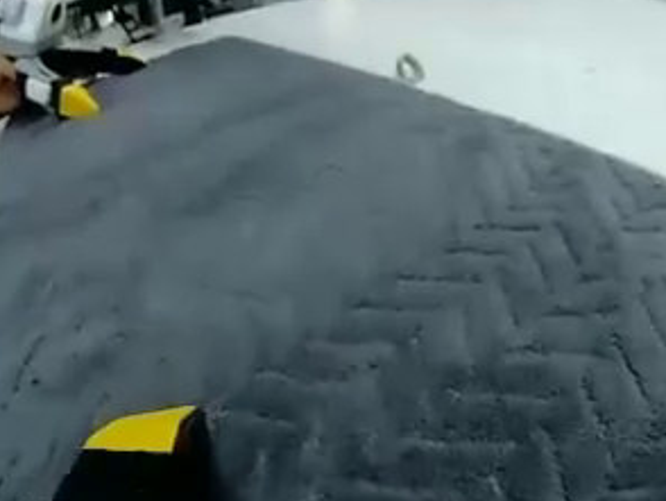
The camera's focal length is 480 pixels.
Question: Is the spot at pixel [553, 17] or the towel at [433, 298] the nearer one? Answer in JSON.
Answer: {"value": "towel at [433, 298]"}

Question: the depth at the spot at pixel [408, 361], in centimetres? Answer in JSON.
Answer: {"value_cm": 14.0}

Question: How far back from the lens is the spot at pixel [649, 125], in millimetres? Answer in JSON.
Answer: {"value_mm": 243}

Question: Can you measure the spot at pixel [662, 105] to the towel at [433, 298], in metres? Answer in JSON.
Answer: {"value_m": 0.250}

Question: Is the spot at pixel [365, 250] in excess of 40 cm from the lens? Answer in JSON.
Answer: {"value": false}

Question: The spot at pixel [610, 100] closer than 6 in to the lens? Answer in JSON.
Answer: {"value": false}

